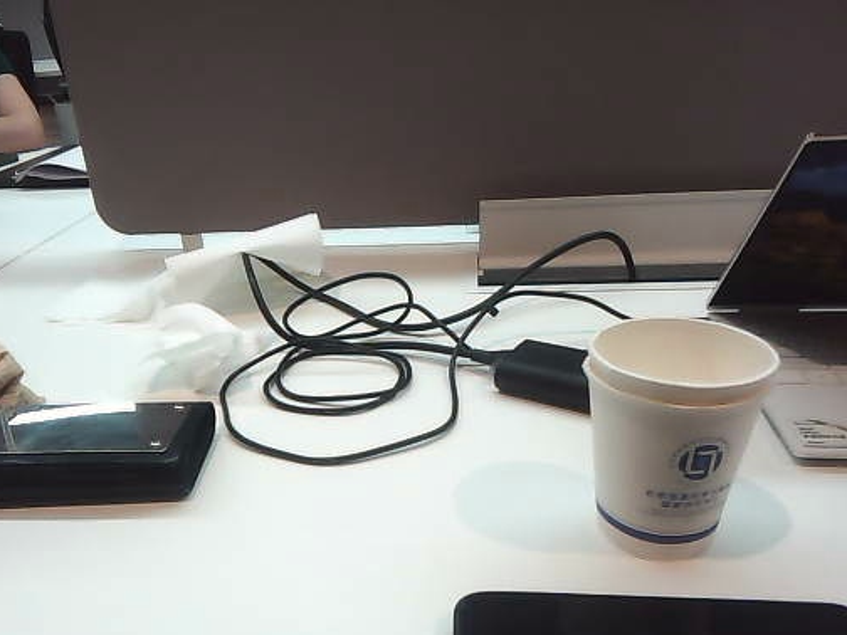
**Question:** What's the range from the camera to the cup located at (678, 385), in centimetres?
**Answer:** 30.3 centimetres

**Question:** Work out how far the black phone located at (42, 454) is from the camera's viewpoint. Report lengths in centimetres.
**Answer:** 42.4 centimetres

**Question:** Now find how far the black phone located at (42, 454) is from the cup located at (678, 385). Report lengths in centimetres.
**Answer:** 32.6 centimetres

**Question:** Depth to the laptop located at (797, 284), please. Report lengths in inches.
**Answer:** 21.3 inches

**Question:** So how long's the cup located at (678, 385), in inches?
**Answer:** 4.1 inches

